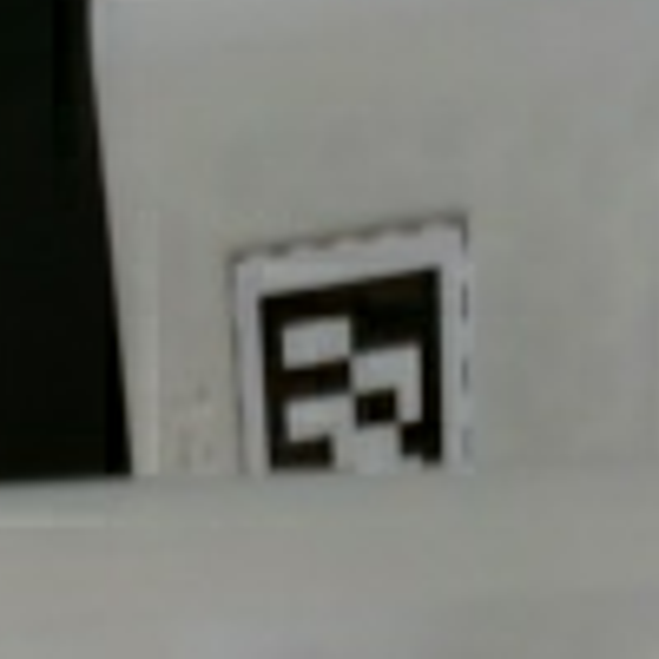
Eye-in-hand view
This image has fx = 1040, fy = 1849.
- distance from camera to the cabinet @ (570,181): 11.4 cm.
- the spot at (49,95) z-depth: 12.1 cm.
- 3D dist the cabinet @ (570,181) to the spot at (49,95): 5.9 cm.
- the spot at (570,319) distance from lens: 11.6 cm.
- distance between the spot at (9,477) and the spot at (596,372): 7.2 cm.
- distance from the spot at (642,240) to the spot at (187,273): 5.0 cm.
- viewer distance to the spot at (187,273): 11.4 cm.
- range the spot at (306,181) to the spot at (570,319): 3.1 cm.
